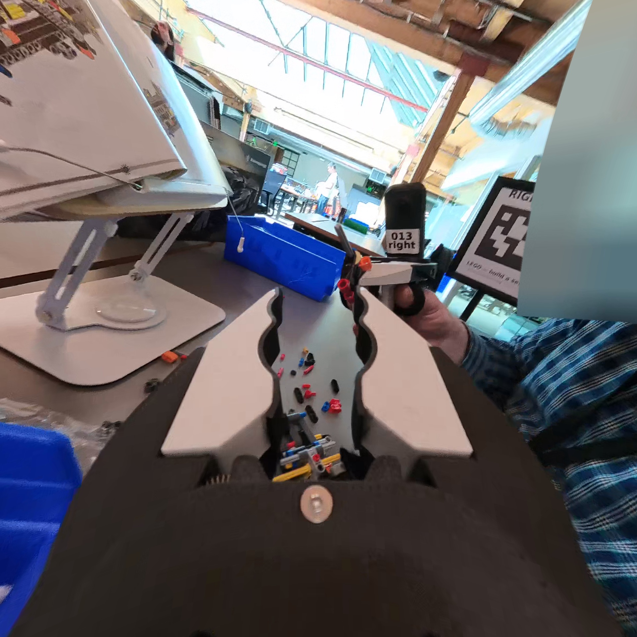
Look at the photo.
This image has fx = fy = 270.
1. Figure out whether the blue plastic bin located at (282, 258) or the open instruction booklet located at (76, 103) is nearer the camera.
The open instruction booklet.
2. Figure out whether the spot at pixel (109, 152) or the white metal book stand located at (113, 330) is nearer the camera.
The spot at pixel (109, 152).
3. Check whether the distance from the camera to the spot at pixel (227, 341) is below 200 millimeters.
Yes.
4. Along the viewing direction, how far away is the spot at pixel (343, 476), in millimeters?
239 millimeters.
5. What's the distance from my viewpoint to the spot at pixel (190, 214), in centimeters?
35.6 centimeters.
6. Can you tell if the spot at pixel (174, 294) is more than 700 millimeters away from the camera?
No.
